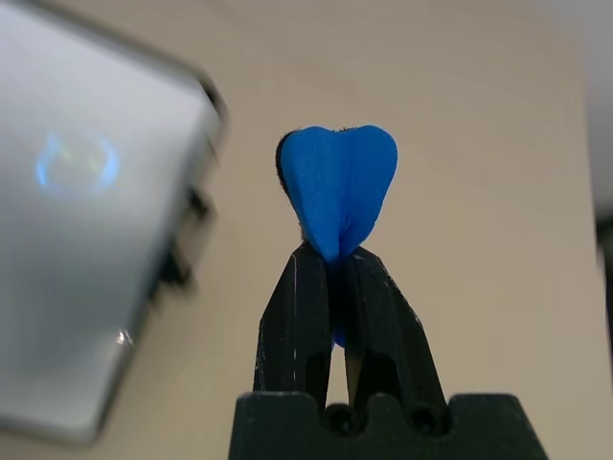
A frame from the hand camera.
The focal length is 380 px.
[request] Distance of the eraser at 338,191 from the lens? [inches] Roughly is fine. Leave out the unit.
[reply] 4
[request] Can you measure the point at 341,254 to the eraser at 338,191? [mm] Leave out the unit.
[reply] 19
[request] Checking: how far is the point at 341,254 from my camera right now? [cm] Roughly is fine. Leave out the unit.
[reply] 11
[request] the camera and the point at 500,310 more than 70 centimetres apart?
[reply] No
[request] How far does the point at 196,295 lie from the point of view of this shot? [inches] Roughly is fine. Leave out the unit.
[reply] 10
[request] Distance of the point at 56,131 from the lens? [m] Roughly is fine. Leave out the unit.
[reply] 0.18
